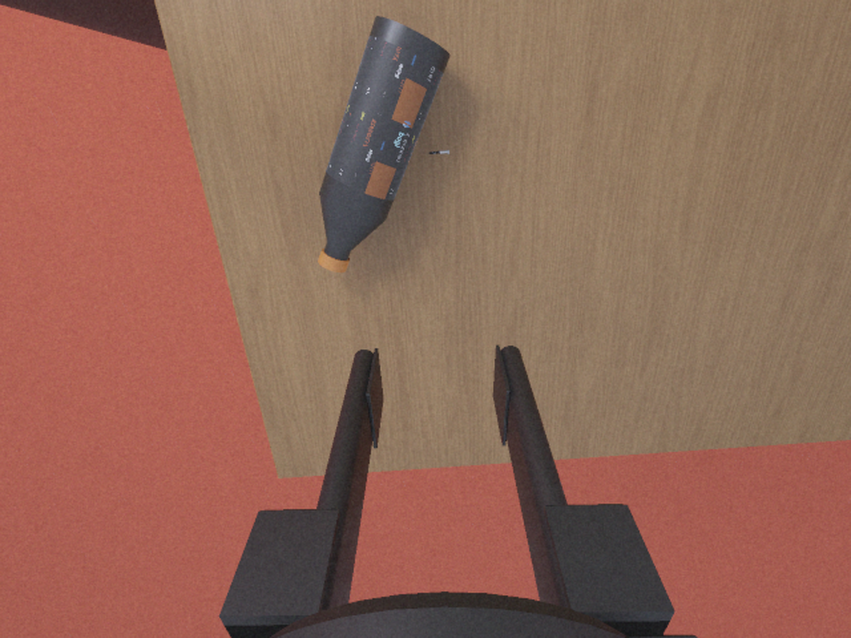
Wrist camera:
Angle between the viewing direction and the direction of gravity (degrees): 25
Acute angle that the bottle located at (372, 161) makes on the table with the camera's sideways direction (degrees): 67
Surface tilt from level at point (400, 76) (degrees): 4
